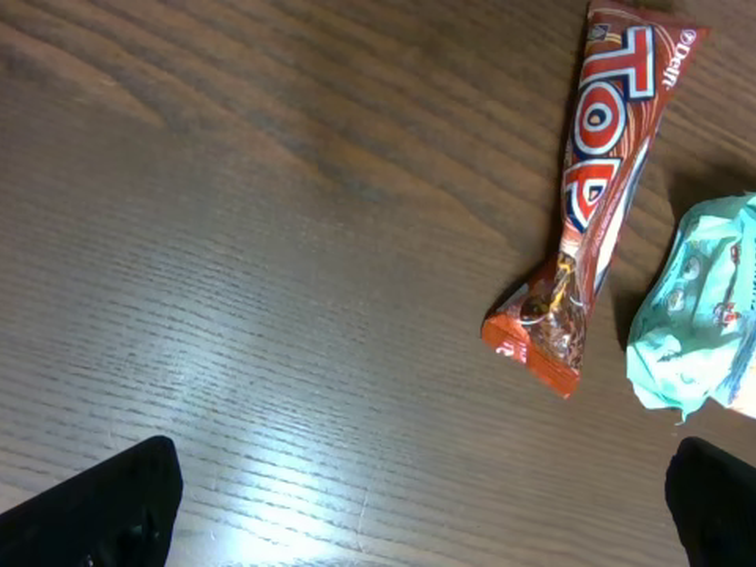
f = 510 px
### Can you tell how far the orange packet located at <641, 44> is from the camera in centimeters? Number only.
21

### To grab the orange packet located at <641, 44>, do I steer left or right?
right

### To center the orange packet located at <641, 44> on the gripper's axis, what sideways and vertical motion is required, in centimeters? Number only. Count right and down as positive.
(9, -7)

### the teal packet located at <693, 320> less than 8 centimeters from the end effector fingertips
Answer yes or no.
no

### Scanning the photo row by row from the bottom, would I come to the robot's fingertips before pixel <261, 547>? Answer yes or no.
no

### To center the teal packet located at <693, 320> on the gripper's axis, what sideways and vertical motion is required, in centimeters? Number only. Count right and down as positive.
(13, 5)

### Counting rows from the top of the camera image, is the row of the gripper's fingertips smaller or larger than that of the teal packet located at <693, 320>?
larger

